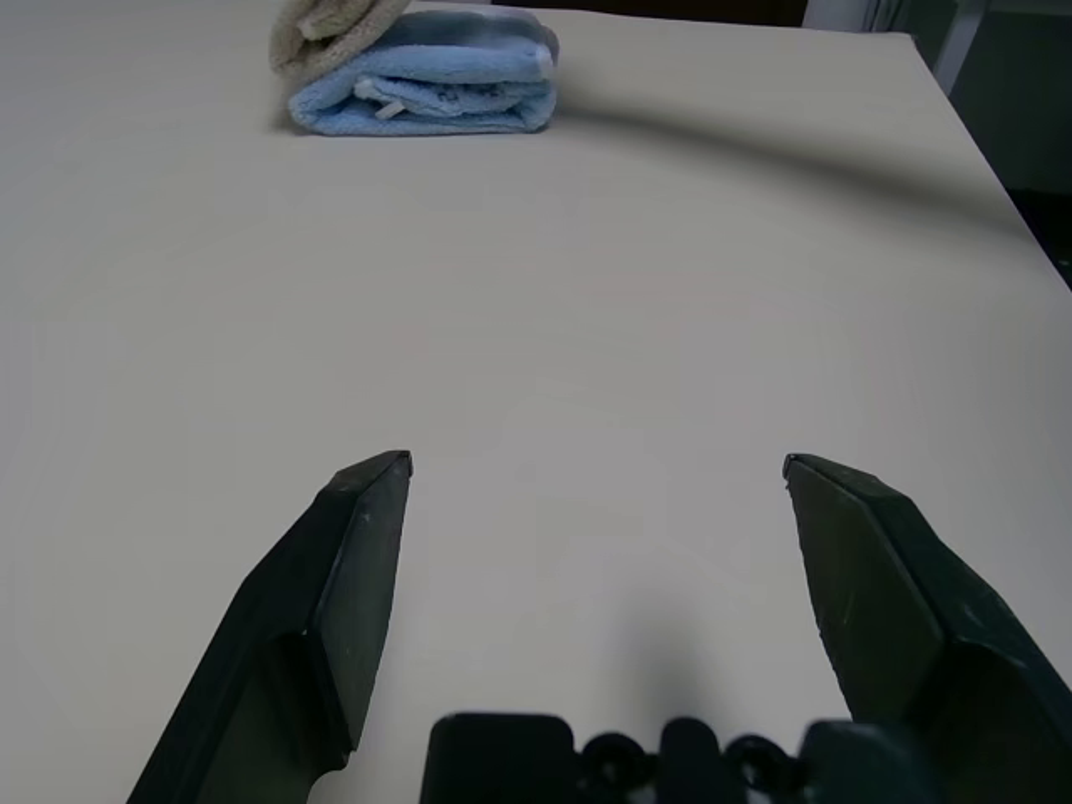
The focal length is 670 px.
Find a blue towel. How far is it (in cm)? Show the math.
Pixel: (466, 71)
Edges: (324, 76), (554, 68)
Apparent size = sqrt((554 - 324)^2 + (76 - 68)^2) = 230 px
True size ≈ 14.5 cm
Distance from the camera = focal length * true size / apparent size = 670 * 14.5 / 230 = 42.2 cm
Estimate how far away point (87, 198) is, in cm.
36.3
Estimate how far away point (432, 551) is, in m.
0.19
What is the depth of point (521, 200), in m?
0.36
